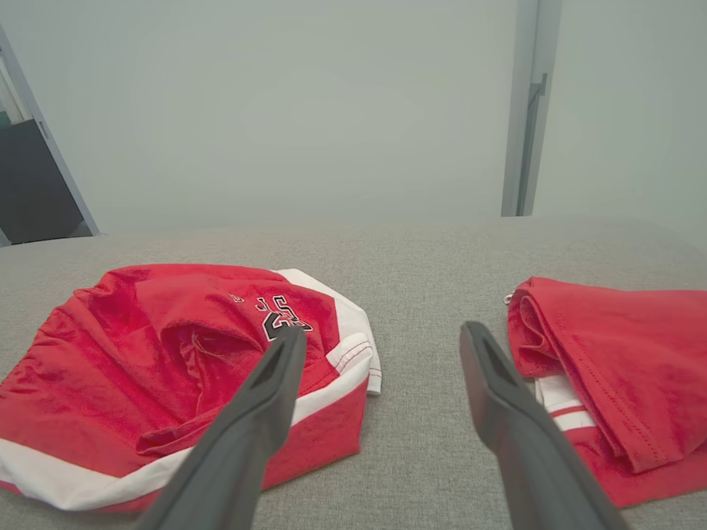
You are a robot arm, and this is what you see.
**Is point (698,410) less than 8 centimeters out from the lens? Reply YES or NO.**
NO

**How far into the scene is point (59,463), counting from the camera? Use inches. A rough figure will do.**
approximately 8 inches

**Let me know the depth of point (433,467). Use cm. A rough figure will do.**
approximately 21 centimeters

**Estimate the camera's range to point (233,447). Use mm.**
approximately 67 millimeters

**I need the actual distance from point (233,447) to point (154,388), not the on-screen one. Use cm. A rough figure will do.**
approximately 22 centimeters

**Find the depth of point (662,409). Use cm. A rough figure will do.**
approximately 19 centimeters

